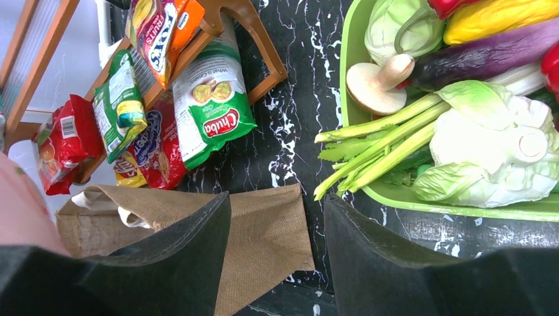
- If the green Chuba packet seen at (117, 101) tows the mushroom seen at (373, 80) behind it, which way is the pair heading in the image, right or left?
- Left
- If the green Chuba packet seen at (117, 101) were put where the yellow toy vegetable seen at (492, 16) is and the yellow toy vegetable seen at (492, 16) where the green Chuba packet seen at (117, 101) is, would the yellow toy vegetable seen at (492, 16) be moving toward the camera?
- No
- If you stood behind the lens, would the yellow toy vegetable seen at (492, 16) be on your right compared to the mushroom seen at (373, 80)?
- Yes
- Should someone behind the camera, looking the same way, grab the yellow toy vegetable seen at (492, 16) with their left or right hand if they want to reach across their body?
- Left
